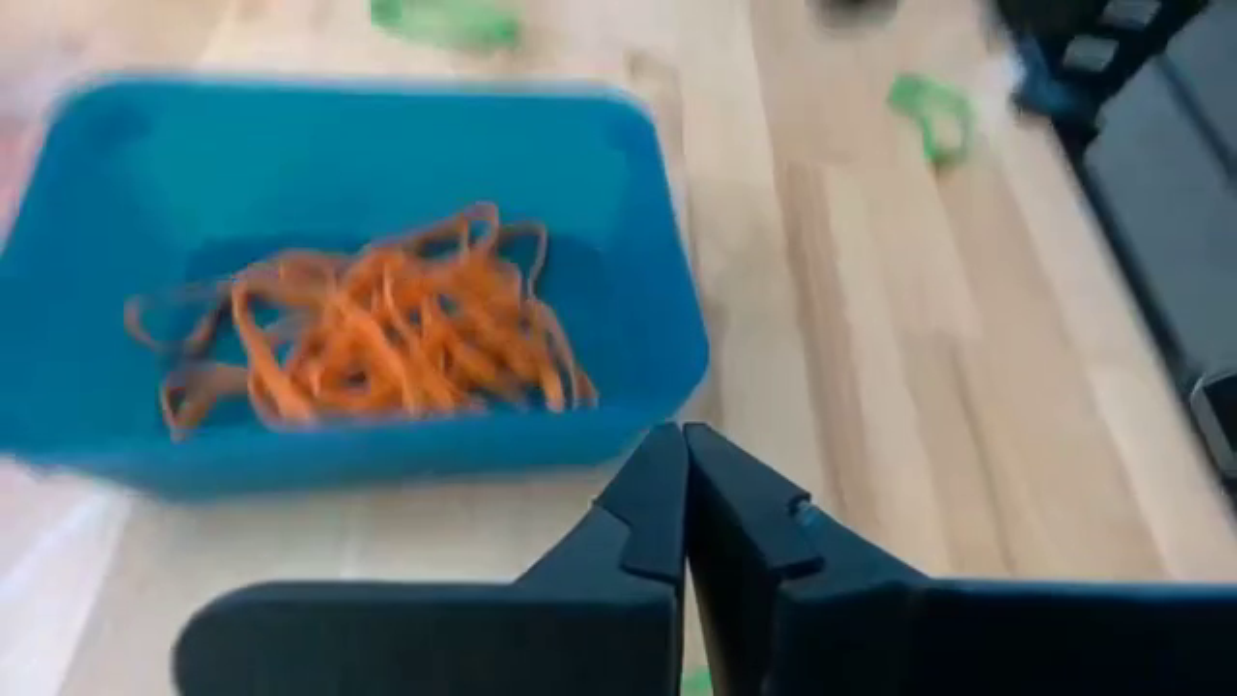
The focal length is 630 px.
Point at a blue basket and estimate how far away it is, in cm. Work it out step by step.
Position in the image: (203, 173)
Endpoints: (353, 87), (353, 480)
Apparent size = 480 - 87 = 393 px
Real size ≈ 13.1 cm
Depth = focal length × real size / apparent size = 630 × 13.1 / 393 = 21.0 cm
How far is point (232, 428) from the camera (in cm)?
21.0
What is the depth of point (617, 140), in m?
0.238
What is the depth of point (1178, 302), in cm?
32.3
